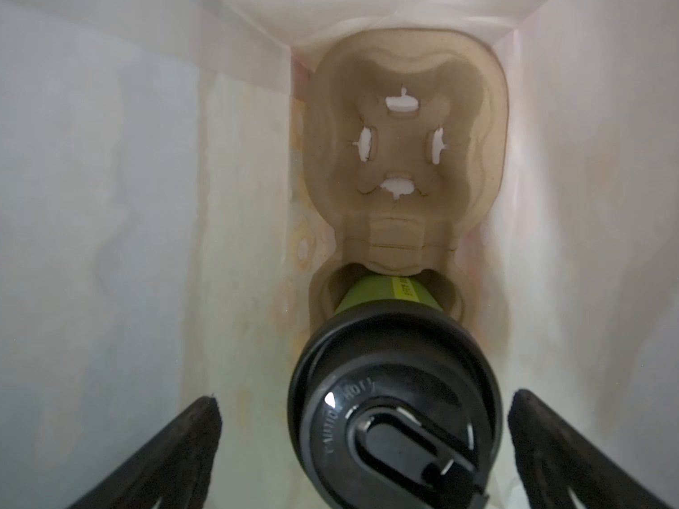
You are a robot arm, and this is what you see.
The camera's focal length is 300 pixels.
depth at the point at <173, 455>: 8.0 centimetres
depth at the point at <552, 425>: 7.4 centimetres
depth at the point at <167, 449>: 7.8 centimetres
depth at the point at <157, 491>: 7.6 centimetres
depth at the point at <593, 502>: 6.1 centimetres
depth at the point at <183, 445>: 8.4 centimetres
